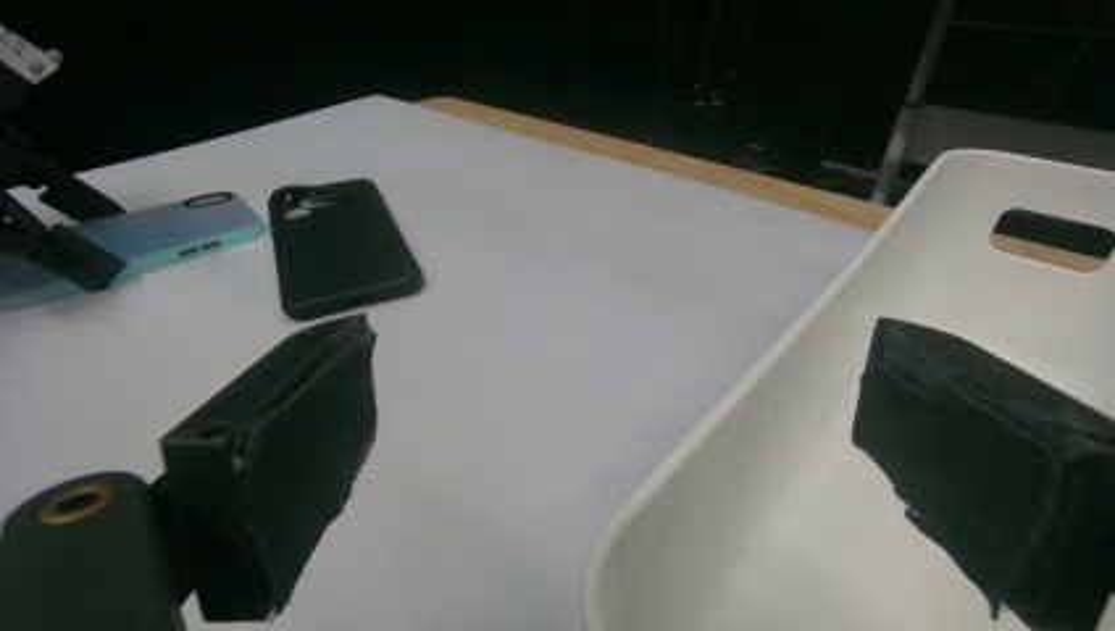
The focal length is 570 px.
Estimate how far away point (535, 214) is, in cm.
41.1
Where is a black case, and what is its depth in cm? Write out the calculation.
Location: (340, 245)
Edges: (278, 258), (398, 229)
Apparent size = sqrt((398 - 278)^2 + (258 - 229)^2) = 123 px
True size ≈ 7.3 cm
Depth = focal length * true size / apparent size = 570 * 7.3 / 123 = 33.8 cm
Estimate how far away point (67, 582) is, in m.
0.049
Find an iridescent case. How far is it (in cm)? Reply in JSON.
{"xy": [169, 224], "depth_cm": 37.7}
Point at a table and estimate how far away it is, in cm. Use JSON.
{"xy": [527, 303], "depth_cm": 32.1}
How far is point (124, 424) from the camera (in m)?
0.247
